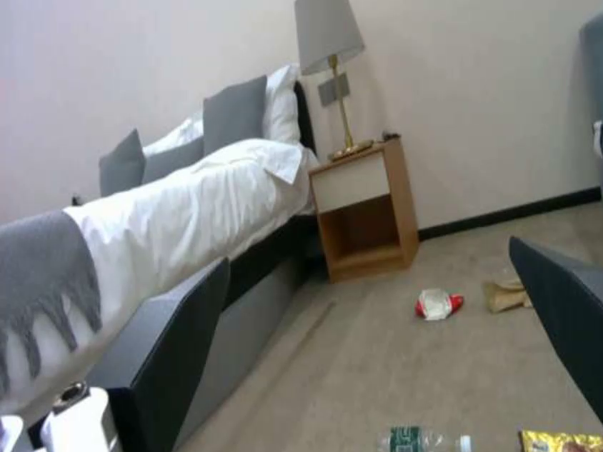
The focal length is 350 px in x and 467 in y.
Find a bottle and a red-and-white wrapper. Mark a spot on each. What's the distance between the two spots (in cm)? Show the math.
Bottle: pixel (411, 450), depth ≈ 63.8 cm
Red-and-white wrapper: pixel (434, 305), depth ≈ 114.1 cm
Gap in the image plane ≈ 20.2 cm
Depth gap = 114.1 − 63.8 = 50.3 cm
Straight-line distance = √(gap in the image plane² + depth gap²) = √(20.2² + 50.3²) = 54.2 cm
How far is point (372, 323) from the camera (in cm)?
124.2
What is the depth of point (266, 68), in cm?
202.9
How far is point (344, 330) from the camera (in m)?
1.266
